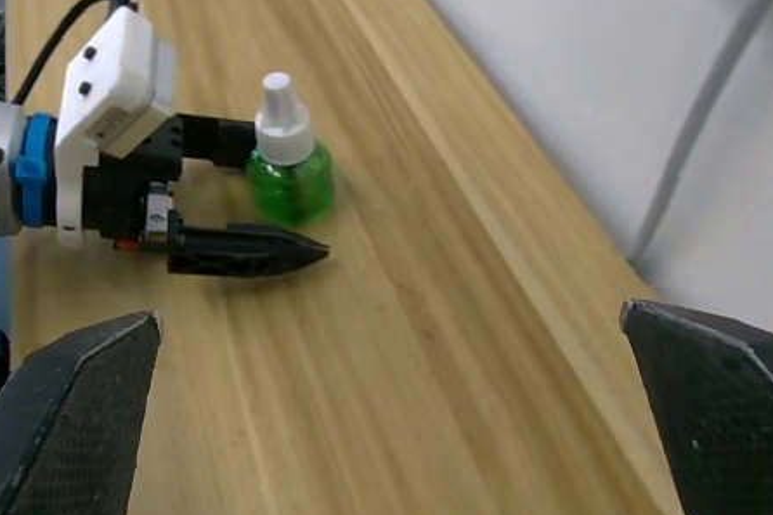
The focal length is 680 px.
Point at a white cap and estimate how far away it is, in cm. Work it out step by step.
Position in the image: (286, 139)
Opposite edges: (281, 73), (287, 165)
Size in pixels = √((287 − 281)² + (165 − 73)²) = 92 px
Actual size ≈ 4.4 cm
Depth = focal length × actual size ÷ size in pixels = 680 × 4.4 ÷ 92 = 32.5 cm
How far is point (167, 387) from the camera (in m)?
0.294
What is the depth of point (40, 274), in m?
0.335
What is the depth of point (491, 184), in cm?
35.6
